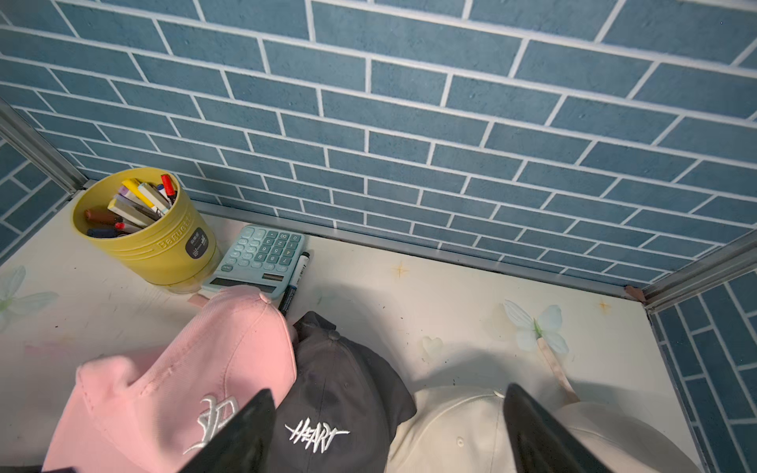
Input: To centre the calculator in the frame, would a left or right pan of the camera help?
Output: left
Input: Do you disagree or agree: the gripper isn't to the right of the cap located at 345,406 in the wrist camera image.
Output: disagree
